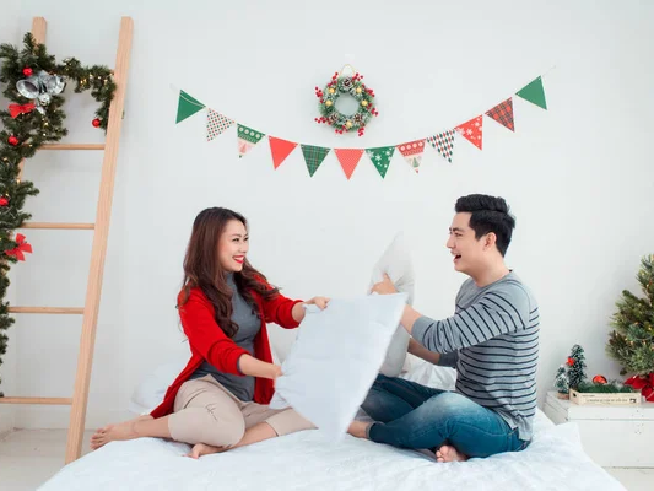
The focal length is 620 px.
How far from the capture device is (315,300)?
6.76 feet

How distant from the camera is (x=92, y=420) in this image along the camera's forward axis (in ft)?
10.4

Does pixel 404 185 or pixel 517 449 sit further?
pixel 404 185

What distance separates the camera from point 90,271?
114 inches

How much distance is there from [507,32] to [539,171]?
73 cm

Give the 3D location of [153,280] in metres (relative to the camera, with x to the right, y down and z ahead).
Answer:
(-0.88, 0.18, 3.16)

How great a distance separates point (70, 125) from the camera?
10.5ft

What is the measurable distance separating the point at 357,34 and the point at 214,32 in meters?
0.73

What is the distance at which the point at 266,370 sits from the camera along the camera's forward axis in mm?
1842

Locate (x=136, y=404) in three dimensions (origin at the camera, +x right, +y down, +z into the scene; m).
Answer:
(-0.81, 0.68, 2.65)

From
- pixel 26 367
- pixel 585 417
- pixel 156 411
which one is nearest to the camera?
pixel 156 411

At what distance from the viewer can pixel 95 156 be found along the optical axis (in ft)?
10.4

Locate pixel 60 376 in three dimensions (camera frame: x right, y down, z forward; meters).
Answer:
(-1.35, 0.66, 3.17)

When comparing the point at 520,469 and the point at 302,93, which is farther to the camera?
the point at 302,93

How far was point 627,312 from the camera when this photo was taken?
115 inches

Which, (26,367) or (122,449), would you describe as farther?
(26,367)

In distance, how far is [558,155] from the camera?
3120 mm

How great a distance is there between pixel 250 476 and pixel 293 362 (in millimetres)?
345

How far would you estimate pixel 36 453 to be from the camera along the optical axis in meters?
2.81

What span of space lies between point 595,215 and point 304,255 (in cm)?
149

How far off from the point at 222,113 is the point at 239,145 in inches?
7.4

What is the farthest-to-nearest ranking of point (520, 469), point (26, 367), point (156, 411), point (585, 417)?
point (26, 367) > point (585, 417) > point (156, 411) > point (520, 469)

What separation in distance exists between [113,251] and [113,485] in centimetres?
185
